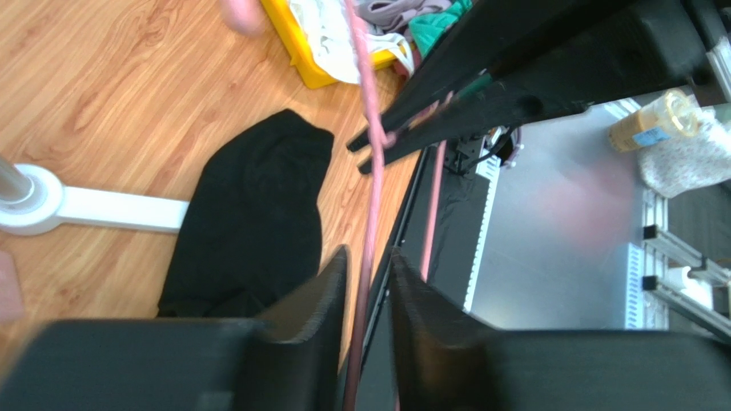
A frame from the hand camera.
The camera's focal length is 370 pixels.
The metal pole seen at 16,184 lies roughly 30.5 cm from the fingertips.
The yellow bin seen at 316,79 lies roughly 37.7 cm from the fingertips.
